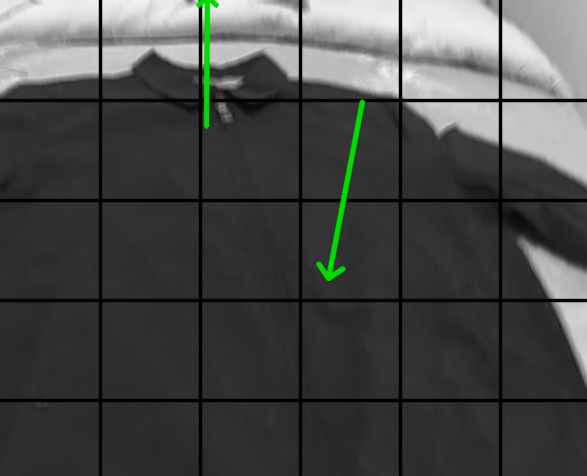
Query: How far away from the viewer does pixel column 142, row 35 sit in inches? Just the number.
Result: 25.1
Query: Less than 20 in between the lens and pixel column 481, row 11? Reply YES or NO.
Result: NO.
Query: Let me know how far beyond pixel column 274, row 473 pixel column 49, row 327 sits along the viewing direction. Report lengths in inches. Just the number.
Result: 1.5
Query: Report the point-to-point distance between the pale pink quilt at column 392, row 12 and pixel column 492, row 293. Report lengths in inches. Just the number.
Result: 21.7
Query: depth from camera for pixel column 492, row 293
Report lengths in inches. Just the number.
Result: 14.8
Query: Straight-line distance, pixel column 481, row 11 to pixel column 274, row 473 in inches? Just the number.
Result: 36.4
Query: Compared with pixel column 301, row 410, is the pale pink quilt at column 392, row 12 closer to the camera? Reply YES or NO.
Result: NO.
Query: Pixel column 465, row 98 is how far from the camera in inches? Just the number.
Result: 27.5
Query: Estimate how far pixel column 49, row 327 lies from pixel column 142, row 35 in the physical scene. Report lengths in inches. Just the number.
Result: 18.9
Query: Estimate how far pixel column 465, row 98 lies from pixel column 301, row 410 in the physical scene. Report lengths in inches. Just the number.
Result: 22.3
